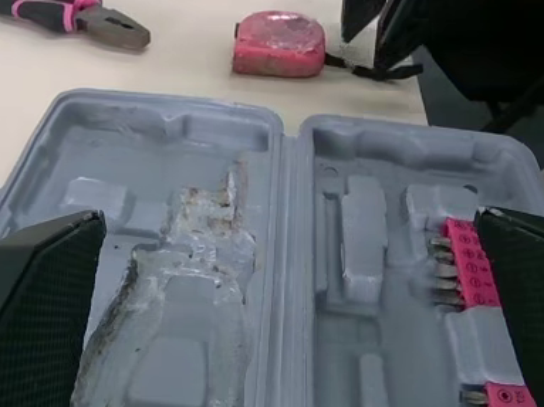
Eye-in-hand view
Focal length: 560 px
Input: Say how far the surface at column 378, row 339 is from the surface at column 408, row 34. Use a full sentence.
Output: Between the surface at column 378, row 339 and the surface at column 408, row 34, the distance is 0.188 metres.
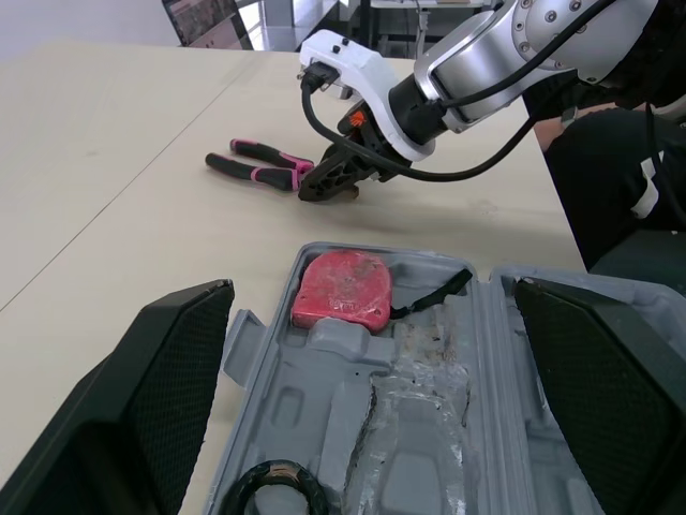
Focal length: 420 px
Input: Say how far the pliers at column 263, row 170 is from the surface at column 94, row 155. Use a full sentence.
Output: Between the pliers at column 263, row 170 and the surface at column 94, row 155, the distance is 0.200 metres.
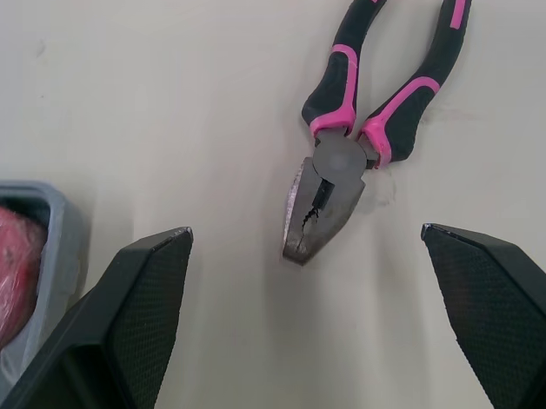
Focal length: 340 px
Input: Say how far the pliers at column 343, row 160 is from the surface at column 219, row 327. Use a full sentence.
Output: Between the pliers at column 343, row 160 and the surface at column 219, row 327, the distance is 0.082 metres.
